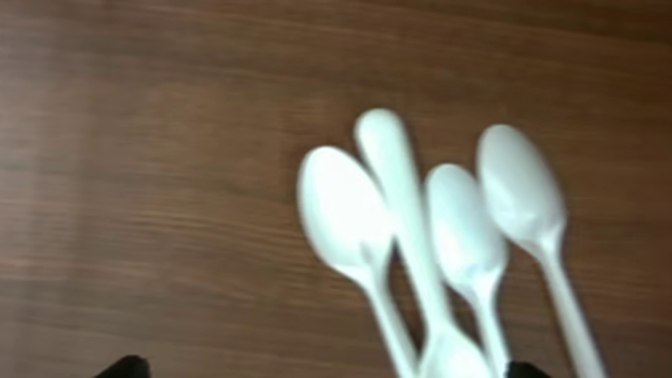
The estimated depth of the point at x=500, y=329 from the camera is 25.3 cm.
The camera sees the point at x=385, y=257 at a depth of 24.6 cm.
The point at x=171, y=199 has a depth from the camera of 25.2 cm.
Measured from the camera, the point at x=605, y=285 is 25.5 cm away.
